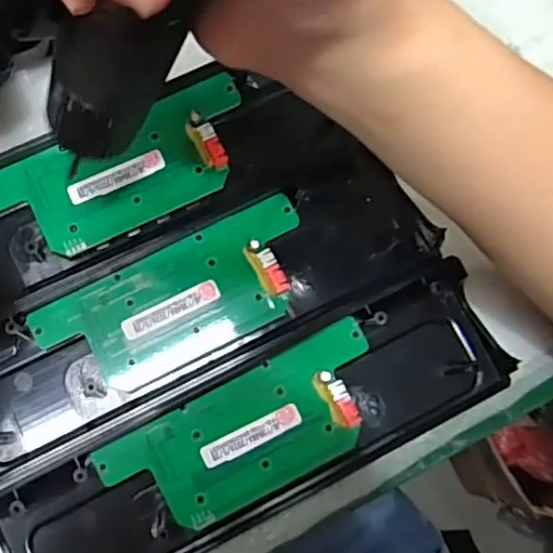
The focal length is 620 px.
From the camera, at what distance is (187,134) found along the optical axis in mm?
308

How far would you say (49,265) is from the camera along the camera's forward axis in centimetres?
29.3

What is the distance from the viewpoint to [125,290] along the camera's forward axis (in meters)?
0.29

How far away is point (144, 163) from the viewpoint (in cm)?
30.3

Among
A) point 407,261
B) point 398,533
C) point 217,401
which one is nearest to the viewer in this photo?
point 217,401

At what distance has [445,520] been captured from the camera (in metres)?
1.14

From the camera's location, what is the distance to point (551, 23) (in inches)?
14.48

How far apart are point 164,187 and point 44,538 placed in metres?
0.18

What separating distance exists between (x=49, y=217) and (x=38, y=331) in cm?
5.6

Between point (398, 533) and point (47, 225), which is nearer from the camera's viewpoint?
point (47, 225)

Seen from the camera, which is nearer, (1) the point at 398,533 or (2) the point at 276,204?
(2) the point at 276,204

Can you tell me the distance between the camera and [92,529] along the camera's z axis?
27.1cm

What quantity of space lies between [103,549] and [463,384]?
0.19m

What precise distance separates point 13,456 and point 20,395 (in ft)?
0.09

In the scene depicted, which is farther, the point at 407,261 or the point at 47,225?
the point at 407,261

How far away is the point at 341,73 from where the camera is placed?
0.17m

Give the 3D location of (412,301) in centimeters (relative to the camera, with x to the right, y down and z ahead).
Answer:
(6.4, 1.4, 32.3)

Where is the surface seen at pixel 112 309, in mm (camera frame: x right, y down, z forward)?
(-79, 16, 285)

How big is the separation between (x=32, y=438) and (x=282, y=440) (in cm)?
11.6

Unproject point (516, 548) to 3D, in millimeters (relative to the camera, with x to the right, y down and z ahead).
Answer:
(392, 464, 1103)

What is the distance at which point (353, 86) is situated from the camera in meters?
0.18

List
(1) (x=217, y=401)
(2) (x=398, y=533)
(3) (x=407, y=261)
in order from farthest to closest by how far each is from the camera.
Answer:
(2) (x=398, y=533) > (3) (x=407, y=261) > (1) (x=217, y=401)

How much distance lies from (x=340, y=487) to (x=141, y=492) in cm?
9.6
